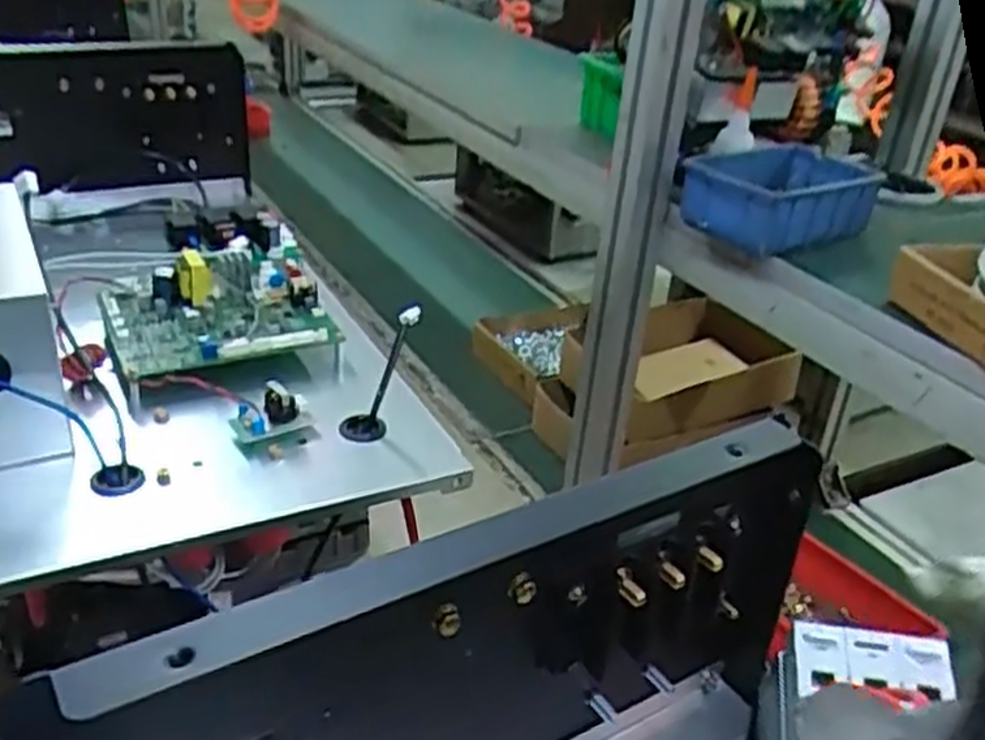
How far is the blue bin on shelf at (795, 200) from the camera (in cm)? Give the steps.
Opposite edges: (680, 199), (877, 199)
Physical size ~ 17.0 cm
Apparent size = 877 - 680 = 197 px
Focal length ~ 940 px
Depth = focal length * physical size / apparent size = 940 * 17.0 / 197 = 81.1 cm
